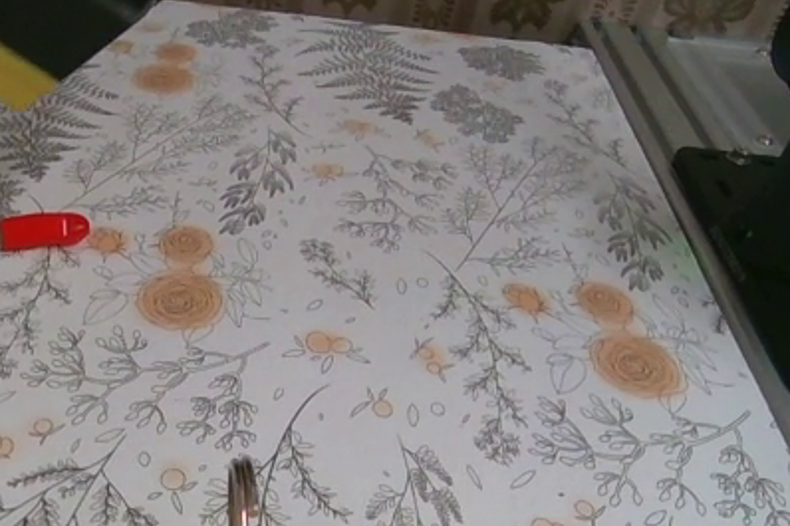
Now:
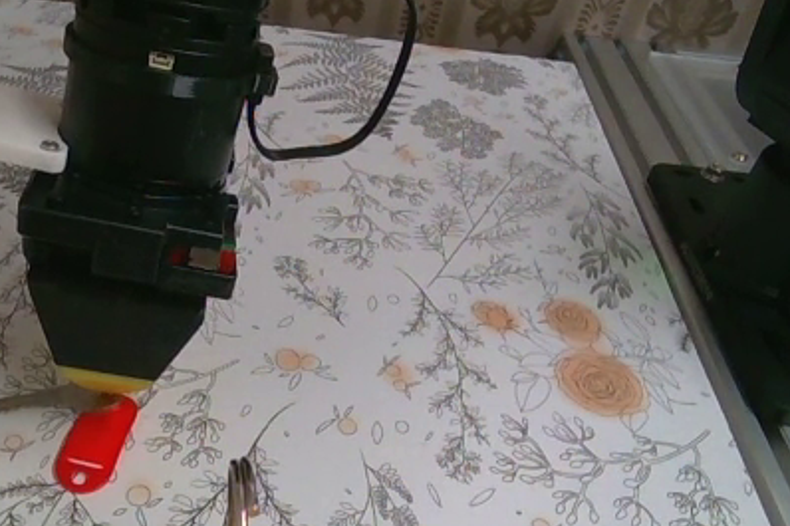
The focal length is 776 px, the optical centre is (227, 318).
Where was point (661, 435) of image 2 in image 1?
[701, 417]
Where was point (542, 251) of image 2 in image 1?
[570, 234]
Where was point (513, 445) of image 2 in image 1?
[551, 427]
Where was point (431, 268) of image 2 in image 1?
[459, 252]
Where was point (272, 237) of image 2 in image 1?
[297, 220]
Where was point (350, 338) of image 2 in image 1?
[380, 321]
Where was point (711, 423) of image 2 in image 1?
[751, 404]
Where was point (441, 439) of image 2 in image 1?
[478, 421]
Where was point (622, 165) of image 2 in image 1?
[645, 149]
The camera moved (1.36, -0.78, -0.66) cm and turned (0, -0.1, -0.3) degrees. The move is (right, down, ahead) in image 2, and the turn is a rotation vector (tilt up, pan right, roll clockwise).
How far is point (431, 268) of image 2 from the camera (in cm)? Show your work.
Same point in image 1: (459, 252)
Lens distortion: small
Corrected for the turn = (459, 252) rotated by (0, 0.1, 0.3) degrees = (461, 253)
Disparity in x = 461 - 431 = 30 px
Pixels from centre = 461 - 227 = 234 px
Depth = (focal length * move right - pixels from centre * move ahead) / disparity = (776 * 1.36 - 234 * (-0.66)) / 30 = (1055.36 - (-154.44)) / 30 = 1209.8 / 30 = 40.3 cm
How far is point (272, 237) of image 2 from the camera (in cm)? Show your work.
Same point in image 1: (297, 220)
Lens distortion: small
Corrected for the turn = (297, 220) rotated by (0, 0.1, 0.3) degrees = (299, 220)
Disparity in x = 299 - 272 = 27 px
Pixels from centre = 299 - 227 = 72 px
Depth = (focal length * move right - pixels from centre * move ahead) / disparity = (776 * 1.36 - 72 * (-0.66)) / 27 = (1055.36 - (-47.52)) / 27 = 1102.88 / 27 = 40.8 cm
